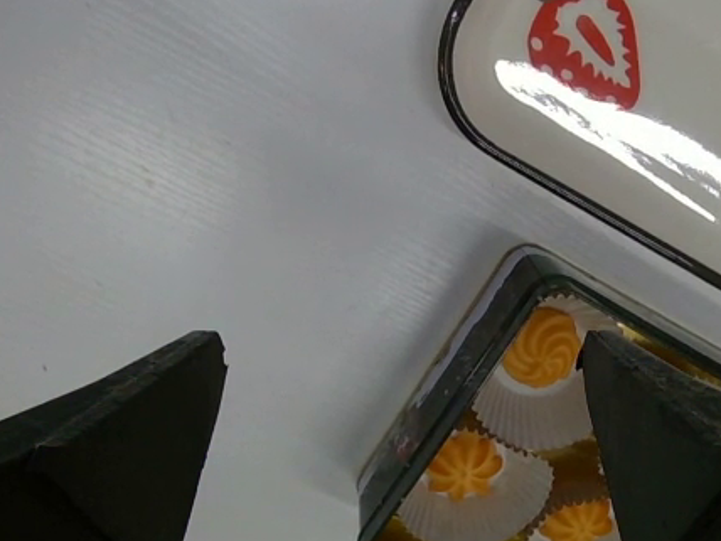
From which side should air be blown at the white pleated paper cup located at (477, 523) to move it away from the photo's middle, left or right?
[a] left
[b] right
a
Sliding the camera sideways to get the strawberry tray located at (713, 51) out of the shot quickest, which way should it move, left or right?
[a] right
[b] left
b
